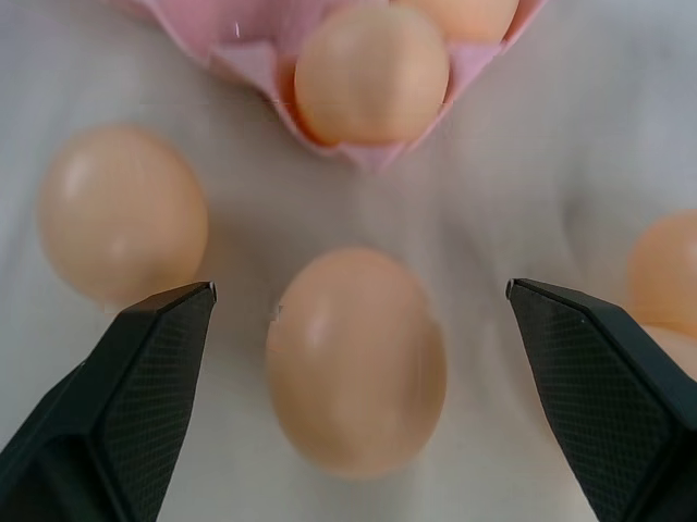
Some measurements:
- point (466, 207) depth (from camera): 126 mm
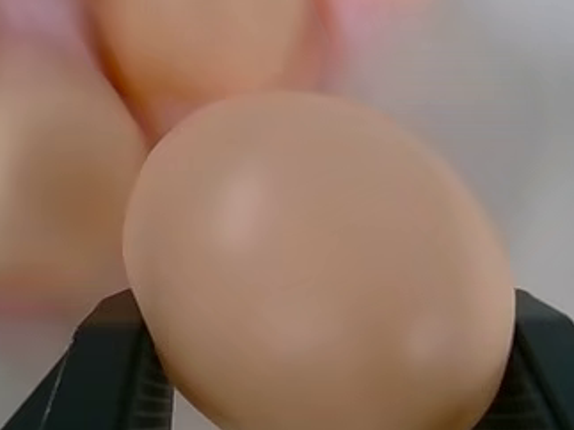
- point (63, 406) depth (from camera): 65 mm
